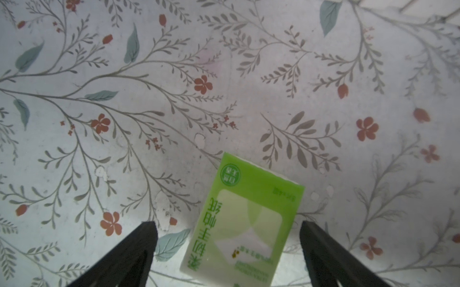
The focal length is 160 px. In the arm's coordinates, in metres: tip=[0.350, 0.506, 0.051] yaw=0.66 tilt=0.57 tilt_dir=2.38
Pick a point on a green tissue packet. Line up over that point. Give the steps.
Green tissue packet: at (235, 247)
Spot straight below the gripper: (229, 230)
Gap right in the image ≈ 0.004 m
Gap up in the image ≈ -0.009 m
Image right, in the arm's axes = (cos(yaw), sin(yaw)) = (cos(0.66), sin(0.66)) = (0.790, 0.613)
Image up, in the arm's axes = (-sin(yaw), cos(yaw)) = (-0.613, 0.790)
Move = gap right × image right + gap up × image up = 0.004 × (0.790, 0.613) + (-0.009) × (-0.613, 0.790) = (0.009, -0.005) m
Goal = tip + move = (0.350, 0.506) + (0.009, -0.005) = (0.359, 0.501) m
Length of the move = √(0.009² + (-0.005)²) = 0.010 m
Lined up already (within 0.02 m)? 0.010 < 0.02, so yes
